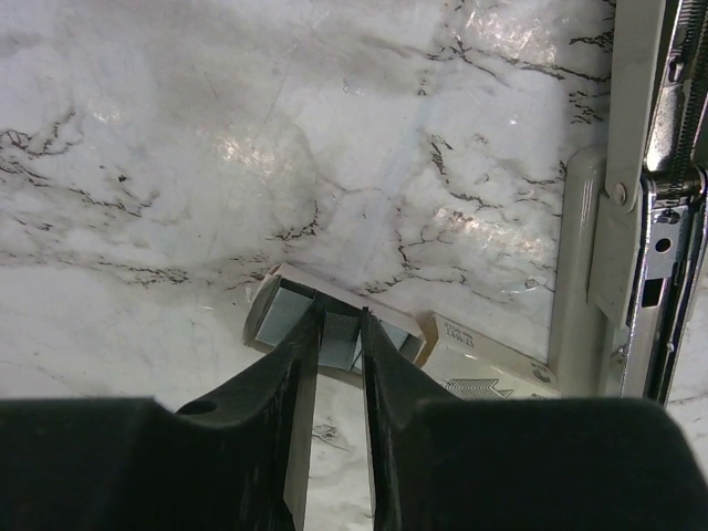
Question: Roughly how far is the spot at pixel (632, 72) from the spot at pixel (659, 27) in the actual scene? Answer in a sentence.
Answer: The direct distance between the spot at pixel (632, 72) and the spot at pixel (659, 27) works out to 0.011 m.

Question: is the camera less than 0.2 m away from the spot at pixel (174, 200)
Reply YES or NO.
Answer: YES

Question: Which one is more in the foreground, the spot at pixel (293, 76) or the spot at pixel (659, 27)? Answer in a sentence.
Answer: When the spot at pixel (293, 76) and the spot at pixel (659, 27) are compared by distance to the camera, the closer is the spot at pixel (659, 27).

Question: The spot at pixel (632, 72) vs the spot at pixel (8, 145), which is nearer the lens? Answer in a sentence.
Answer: Out of the spot at pixel (632, 72) and the spot at pixel (8, 145), closest to the camera is the spot at pixel (632, 72).

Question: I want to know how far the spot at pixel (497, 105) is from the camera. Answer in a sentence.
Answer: Seen from the camera, the spot at pixel (497, 105) lies at a depth of 0.124 m.

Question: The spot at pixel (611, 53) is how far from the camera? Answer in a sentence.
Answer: The image puts the spot at pixel (611, 53) at a depth of 0.117 m.

